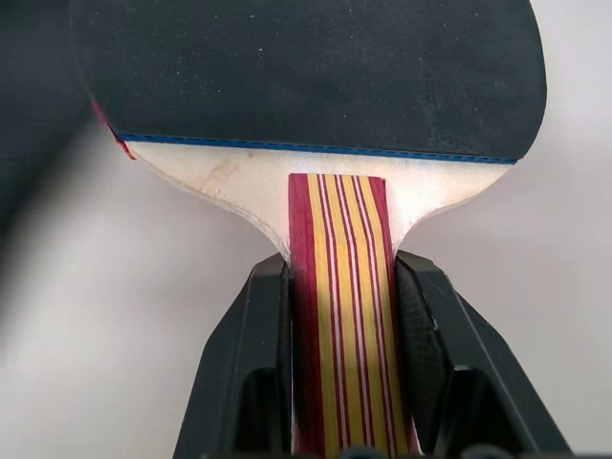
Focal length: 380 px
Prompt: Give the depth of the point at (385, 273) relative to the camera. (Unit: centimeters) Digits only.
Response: 8.4

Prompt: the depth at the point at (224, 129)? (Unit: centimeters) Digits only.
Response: 9.5

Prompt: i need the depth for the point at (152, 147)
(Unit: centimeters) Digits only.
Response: 9.1

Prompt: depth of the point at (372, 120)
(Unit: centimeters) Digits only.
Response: 10.3

